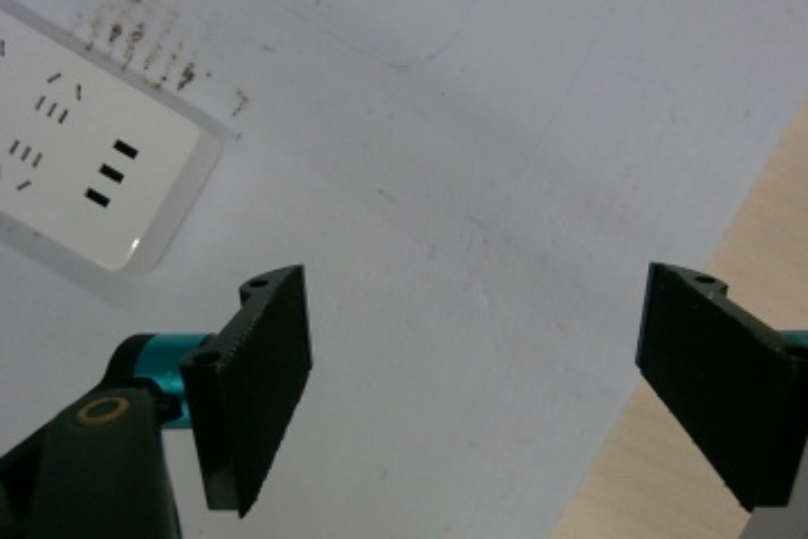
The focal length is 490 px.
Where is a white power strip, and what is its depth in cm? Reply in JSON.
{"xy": [75, 151], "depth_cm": 23.9}
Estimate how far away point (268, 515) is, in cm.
27.3
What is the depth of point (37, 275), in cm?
26.7
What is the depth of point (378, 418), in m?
0.28
